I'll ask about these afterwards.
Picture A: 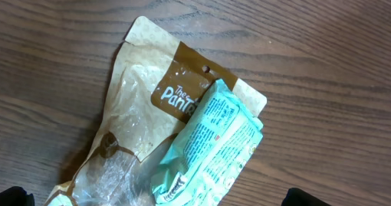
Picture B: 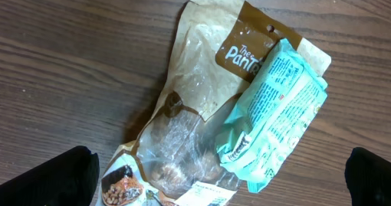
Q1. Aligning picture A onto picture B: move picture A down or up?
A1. up

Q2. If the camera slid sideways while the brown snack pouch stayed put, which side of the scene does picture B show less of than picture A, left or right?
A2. right

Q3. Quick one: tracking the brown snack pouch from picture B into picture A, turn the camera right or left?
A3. left

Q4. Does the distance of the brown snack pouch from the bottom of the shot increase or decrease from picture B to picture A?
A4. decrease

